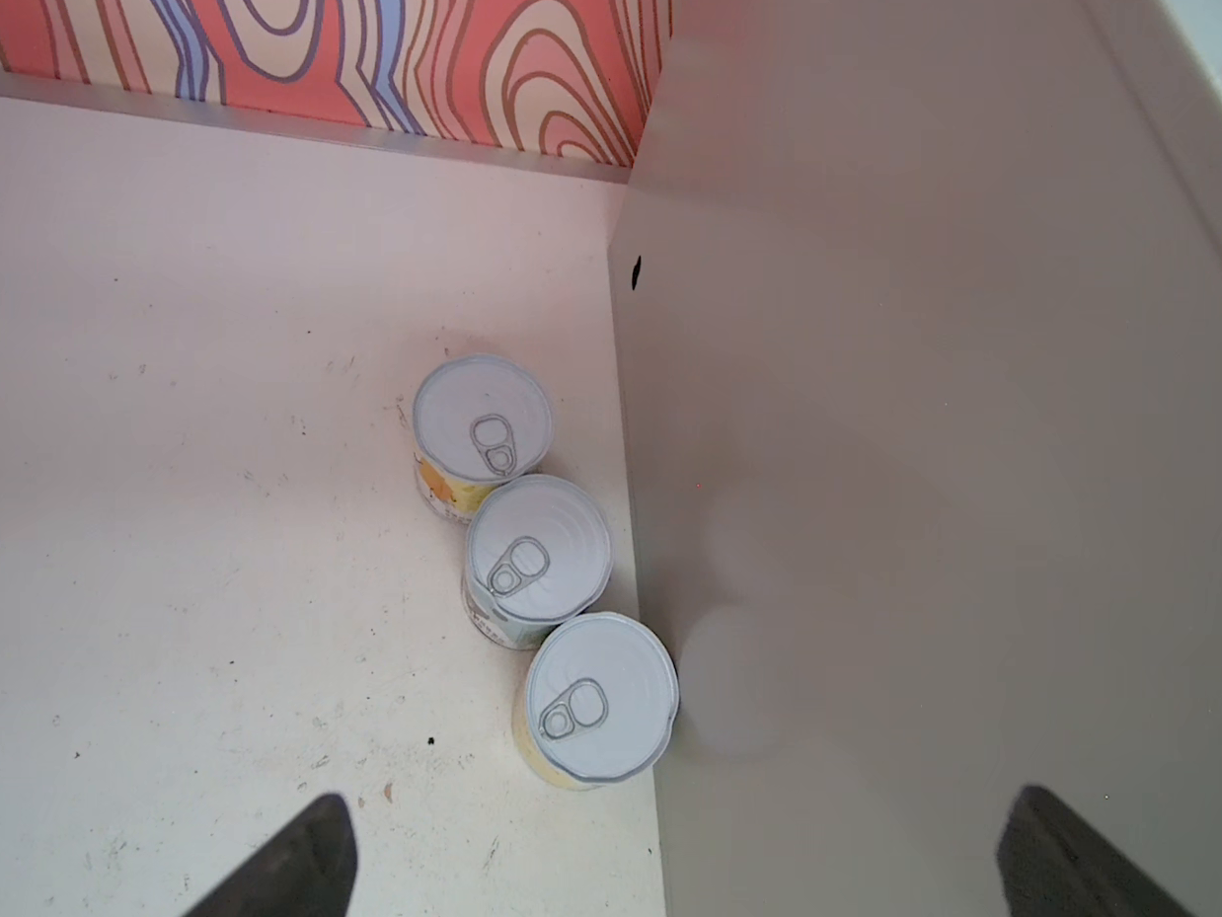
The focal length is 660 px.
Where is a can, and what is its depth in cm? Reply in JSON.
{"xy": [481, 409], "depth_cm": 36.2}
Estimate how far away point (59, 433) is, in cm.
34.9
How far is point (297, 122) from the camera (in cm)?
48.9
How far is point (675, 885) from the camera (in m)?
0.33
